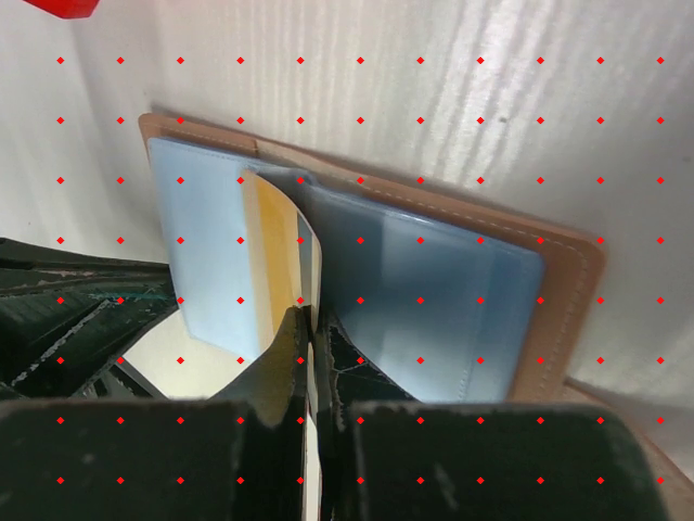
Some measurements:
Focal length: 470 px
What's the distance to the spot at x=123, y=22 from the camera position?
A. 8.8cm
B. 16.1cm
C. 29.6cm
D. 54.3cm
B. 16.1cm
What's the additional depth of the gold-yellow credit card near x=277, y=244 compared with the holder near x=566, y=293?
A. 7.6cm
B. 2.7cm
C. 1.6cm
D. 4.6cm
D. 4.6cm
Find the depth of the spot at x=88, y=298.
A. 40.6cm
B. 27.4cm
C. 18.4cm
C. 18.4cm
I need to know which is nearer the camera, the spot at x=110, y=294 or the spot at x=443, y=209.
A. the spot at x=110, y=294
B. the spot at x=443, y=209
B. the spot at x=443, y=209
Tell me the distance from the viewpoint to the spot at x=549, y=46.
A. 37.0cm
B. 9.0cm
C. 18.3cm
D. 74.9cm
B. 9.0cm
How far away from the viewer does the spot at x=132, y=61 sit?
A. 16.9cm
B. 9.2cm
A. 16.9cm
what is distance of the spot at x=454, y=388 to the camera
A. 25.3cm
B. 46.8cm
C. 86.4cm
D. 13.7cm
D. 13.7cm
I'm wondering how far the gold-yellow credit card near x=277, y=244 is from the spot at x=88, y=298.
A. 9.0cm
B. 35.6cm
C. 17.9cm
A. 9.0cm
